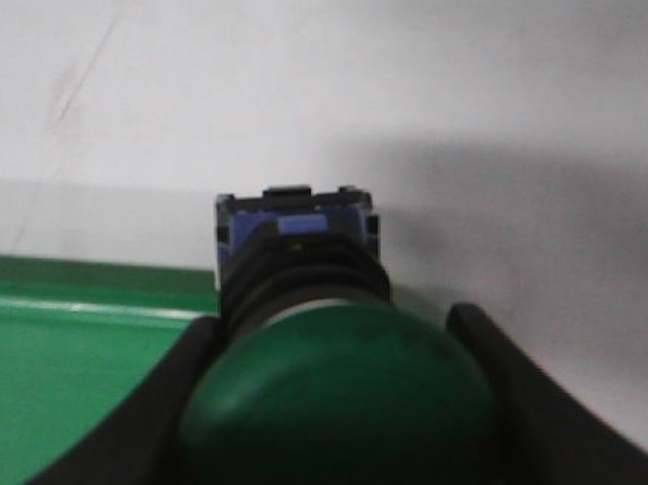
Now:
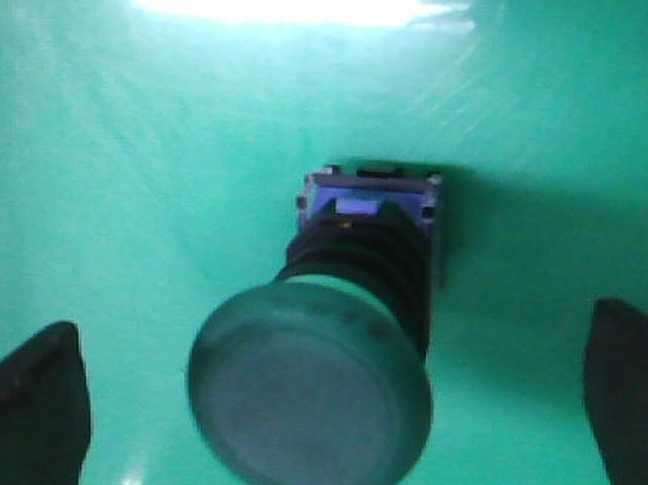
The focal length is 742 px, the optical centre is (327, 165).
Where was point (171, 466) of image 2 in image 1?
out of view
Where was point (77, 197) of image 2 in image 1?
out of view
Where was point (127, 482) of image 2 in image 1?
out of view
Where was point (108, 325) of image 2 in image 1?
out of view
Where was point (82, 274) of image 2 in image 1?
out of view
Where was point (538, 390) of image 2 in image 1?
out of view
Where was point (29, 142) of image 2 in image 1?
out of view
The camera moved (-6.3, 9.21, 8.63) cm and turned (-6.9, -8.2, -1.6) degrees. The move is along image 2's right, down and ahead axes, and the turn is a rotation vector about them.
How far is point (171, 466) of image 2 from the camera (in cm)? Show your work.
Match in image 1: out of view, so can't triangulate
Estimated depth ≈ 21.3 cm
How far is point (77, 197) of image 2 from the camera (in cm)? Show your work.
Match in image 1: out of view, so can't triangulate
Estimated depth ≈ 20.1 cm
